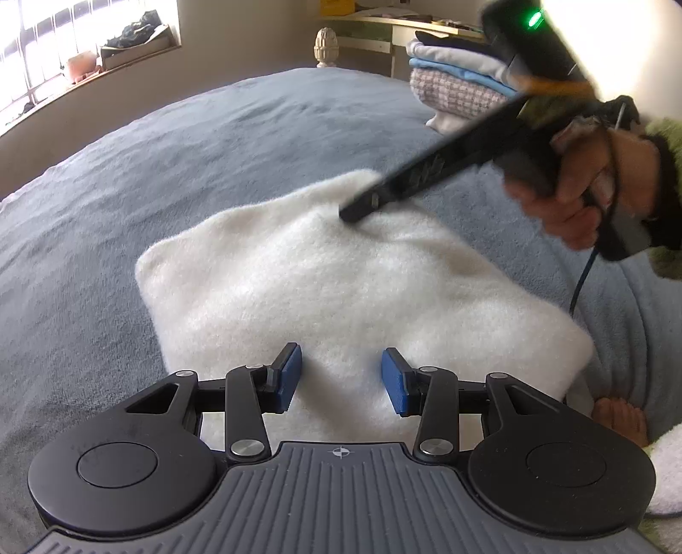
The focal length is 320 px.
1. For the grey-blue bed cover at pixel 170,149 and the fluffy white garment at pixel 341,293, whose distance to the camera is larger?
The grey-blue bed cover is more distant.
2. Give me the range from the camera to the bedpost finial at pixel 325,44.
I'd say 0.849 meters.
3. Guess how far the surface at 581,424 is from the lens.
About 0.057 meters from the camera.
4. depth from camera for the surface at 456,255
Maybe 0.205 meters.
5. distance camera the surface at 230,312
Roughly 0.181 meters from the viewpoint.
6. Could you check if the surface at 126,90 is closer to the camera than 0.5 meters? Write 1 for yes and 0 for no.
0
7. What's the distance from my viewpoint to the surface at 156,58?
The camera is 0.972 meters from the surface at 156,58.
